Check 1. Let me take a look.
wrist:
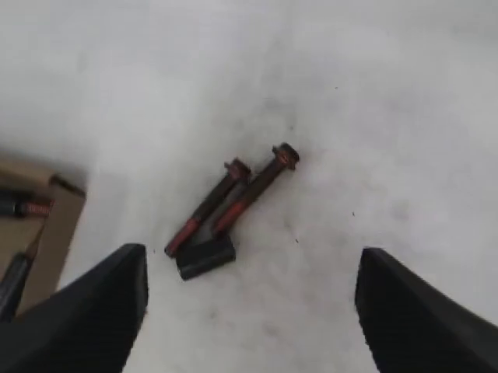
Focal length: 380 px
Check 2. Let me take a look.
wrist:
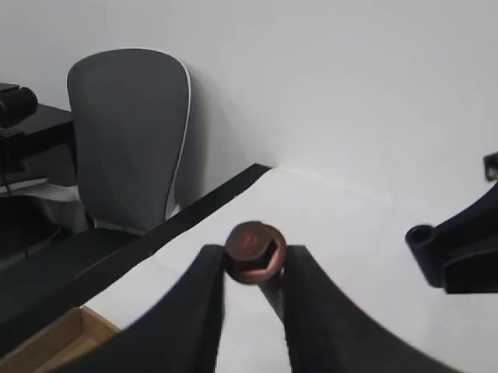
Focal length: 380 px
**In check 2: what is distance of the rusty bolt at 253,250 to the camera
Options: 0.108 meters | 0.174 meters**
0.108 meters

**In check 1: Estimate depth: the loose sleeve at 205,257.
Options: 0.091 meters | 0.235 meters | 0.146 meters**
0.235 meters

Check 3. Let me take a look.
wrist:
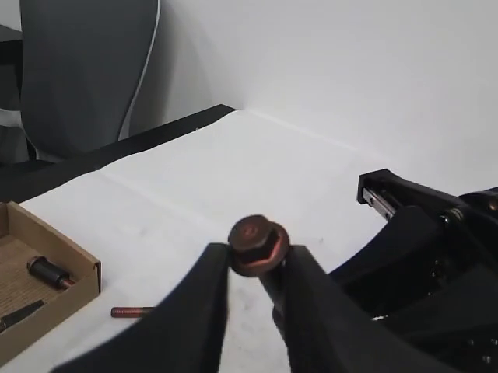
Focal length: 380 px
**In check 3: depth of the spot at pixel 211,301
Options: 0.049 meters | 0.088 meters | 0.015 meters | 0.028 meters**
0.088 meters

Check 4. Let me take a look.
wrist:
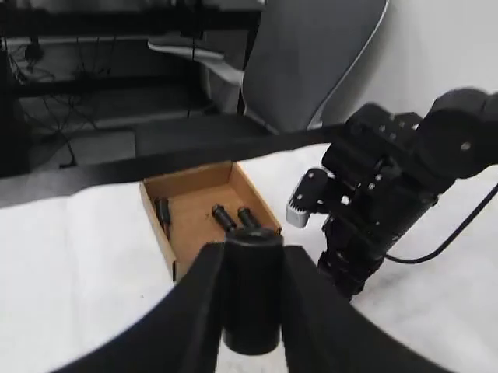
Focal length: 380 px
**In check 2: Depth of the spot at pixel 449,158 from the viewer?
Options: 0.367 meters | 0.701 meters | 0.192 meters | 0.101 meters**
0.701 meters

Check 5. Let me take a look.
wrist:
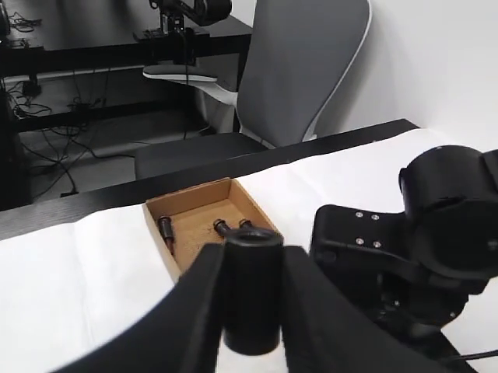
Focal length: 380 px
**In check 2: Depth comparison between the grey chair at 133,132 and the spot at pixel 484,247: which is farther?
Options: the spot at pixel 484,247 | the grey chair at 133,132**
the grey chair at 133,132

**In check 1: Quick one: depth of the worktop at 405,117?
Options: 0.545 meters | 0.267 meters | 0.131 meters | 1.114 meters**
0.267 meters

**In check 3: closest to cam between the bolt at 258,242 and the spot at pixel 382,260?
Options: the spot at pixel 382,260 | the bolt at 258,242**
the bolt at 258,242

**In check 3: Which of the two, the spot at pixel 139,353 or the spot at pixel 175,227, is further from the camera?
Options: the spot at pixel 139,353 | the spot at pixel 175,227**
the spot at pixel 175,227

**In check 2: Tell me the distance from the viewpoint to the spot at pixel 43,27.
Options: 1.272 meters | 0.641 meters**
1.272 meters

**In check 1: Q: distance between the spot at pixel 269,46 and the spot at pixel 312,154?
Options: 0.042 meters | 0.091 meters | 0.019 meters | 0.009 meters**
0.091 meters

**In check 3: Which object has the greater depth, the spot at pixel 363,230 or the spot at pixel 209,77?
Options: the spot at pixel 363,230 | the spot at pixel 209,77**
the spot at pixel 209,77

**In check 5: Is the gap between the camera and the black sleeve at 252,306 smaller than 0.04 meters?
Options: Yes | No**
No

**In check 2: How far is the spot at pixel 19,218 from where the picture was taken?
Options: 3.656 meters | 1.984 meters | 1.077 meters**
1.984 meters

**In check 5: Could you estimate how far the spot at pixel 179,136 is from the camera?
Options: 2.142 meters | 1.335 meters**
2.142 meters

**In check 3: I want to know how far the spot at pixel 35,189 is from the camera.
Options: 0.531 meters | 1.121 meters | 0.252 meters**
0.531 meters

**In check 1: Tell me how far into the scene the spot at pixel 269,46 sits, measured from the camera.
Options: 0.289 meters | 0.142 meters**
0.289 meters

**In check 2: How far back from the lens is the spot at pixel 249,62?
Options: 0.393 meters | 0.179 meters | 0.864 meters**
0.864 meters

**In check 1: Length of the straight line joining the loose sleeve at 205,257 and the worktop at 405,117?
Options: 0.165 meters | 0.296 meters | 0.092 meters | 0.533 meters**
0.165 meters

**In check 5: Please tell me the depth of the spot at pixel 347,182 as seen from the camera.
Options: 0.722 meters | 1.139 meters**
0.722 meters

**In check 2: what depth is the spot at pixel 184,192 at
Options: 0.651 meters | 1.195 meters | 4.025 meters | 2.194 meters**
1.195 meters

